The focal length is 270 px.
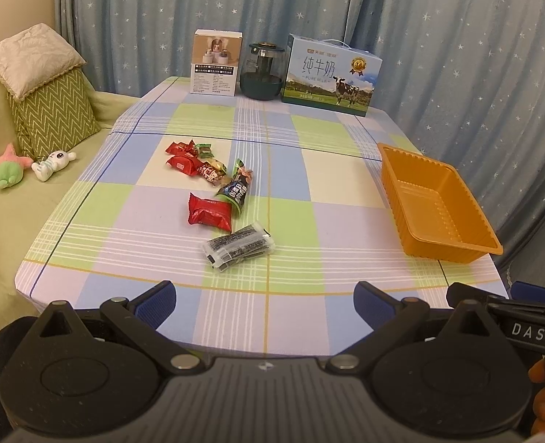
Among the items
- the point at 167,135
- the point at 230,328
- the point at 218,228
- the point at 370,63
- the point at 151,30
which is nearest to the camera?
the point at 230,328

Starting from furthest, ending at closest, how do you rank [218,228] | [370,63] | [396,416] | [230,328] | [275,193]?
[370,63] → [275,193] → [218,228] → [230,328] → [396,416]

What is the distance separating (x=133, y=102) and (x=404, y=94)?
1.174 metres

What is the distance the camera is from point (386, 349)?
0.213 feet

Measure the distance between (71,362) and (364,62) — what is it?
0.872 meters

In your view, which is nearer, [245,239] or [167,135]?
[245,239]

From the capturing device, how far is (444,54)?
72.2 centimetres

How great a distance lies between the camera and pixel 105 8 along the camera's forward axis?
0.864 meters

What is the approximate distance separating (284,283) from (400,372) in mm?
286

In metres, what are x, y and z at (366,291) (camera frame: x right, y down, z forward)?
(0.043, 0.032, 0.119)

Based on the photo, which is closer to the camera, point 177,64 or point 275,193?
point 275,193

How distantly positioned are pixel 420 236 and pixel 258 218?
0.240 m

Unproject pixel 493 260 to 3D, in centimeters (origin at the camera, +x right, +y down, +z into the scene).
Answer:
(126.0, 22.7, 116.8)

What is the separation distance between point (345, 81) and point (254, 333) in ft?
2.417

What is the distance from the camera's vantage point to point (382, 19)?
698 mm

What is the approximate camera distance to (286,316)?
304 millimetres

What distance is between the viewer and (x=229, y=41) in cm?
62.7

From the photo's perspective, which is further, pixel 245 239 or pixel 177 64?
pixel 177 64

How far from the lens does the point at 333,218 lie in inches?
17.20

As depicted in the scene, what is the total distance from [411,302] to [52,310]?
13.1 centimetres

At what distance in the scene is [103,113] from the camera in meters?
1.104

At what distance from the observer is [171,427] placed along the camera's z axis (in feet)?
0.127

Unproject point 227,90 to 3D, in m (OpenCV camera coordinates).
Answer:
(-0.130, -0.384, 0.728)
